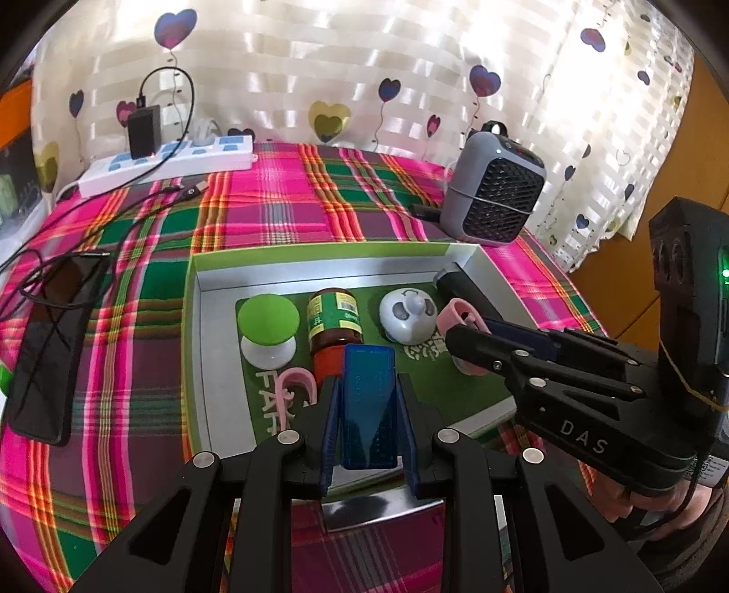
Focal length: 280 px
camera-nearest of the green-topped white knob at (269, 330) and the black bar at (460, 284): the green-topped white knob
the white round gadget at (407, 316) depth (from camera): 18.5 centimeters
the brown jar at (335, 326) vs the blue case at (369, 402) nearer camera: the blue case
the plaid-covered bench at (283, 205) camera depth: 25.8 centimeters
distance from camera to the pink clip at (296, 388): 14.7 centimeters
